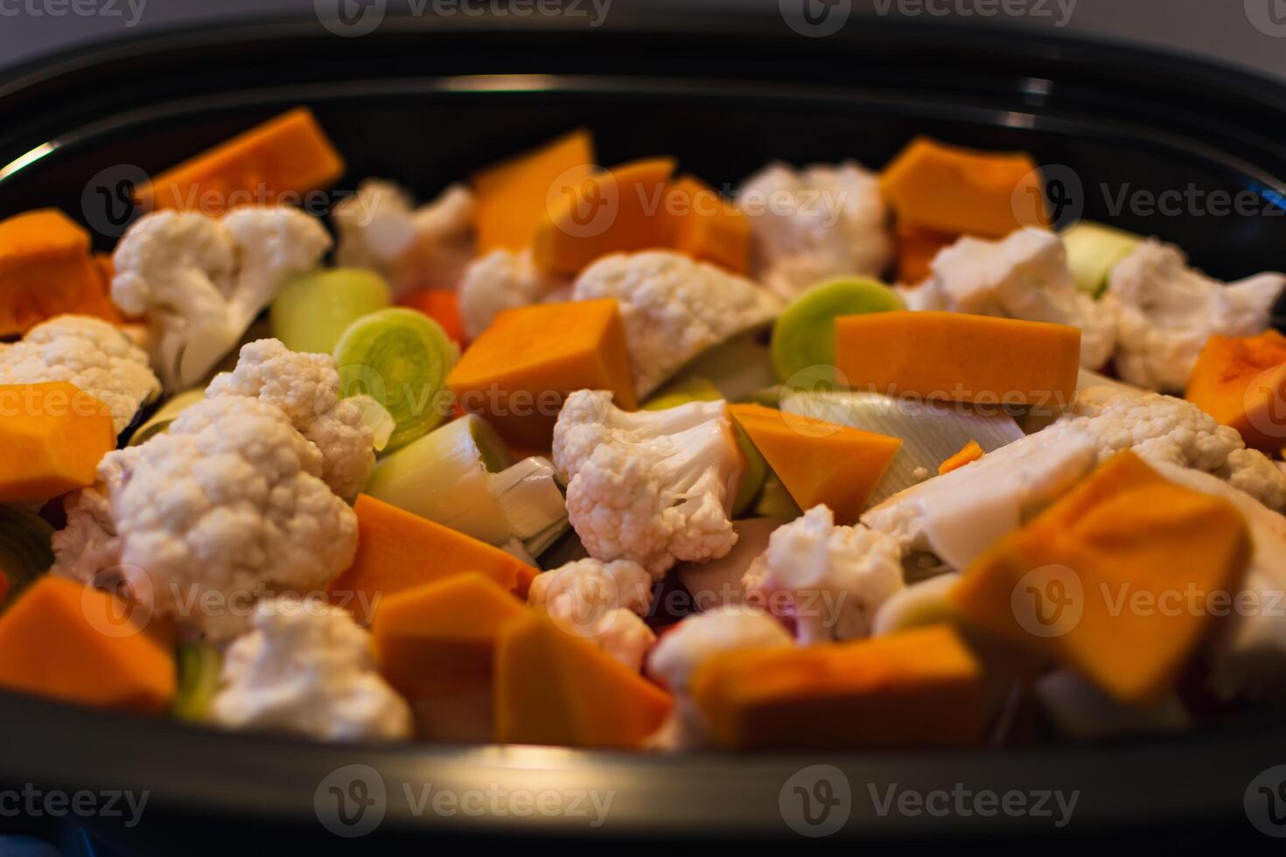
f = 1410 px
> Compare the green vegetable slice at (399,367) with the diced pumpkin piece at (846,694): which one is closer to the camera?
diced pumpkin piece
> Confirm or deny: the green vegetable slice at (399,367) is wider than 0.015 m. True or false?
true
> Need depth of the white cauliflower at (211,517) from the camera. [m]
0.259
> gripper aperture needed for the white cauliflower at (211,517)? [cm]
5.4
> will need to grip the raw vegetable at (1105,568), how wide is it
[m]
0.039
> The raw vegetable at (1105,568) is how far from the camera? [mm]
239
